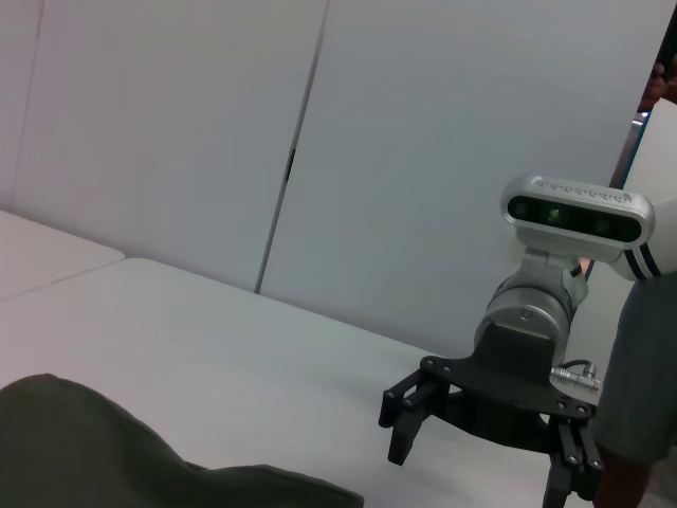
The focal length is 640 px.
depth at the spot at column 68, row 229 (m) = 0.898
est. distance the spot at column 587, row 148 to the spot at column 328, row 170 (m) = 0.311
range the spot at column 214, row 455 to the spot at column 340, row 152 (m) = 0.450
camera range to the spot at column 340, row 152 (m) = 0.813
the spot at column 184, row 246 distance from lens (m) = 0.873
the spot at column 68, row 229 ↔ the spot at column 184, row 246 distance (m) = 0.169
